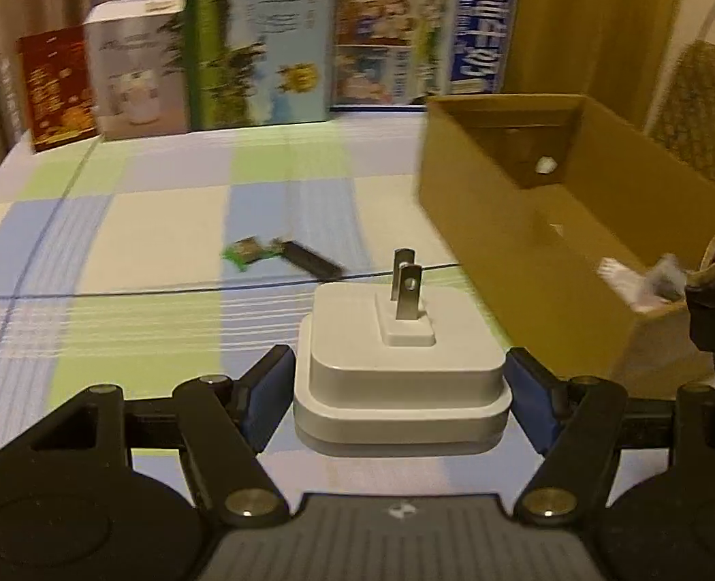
viewer distance to the checked tablecloth @ (75, 238): 50.3 centimeters
nearer item, pixel (220, 155) vs pixel (479, 231): pixel (479, 231)
dist the checked tablecloth @ (75, 238) to pixel (289, 312): 27.0 centimeters
camera depth of pixel (606, 336): 29.7 centimeters
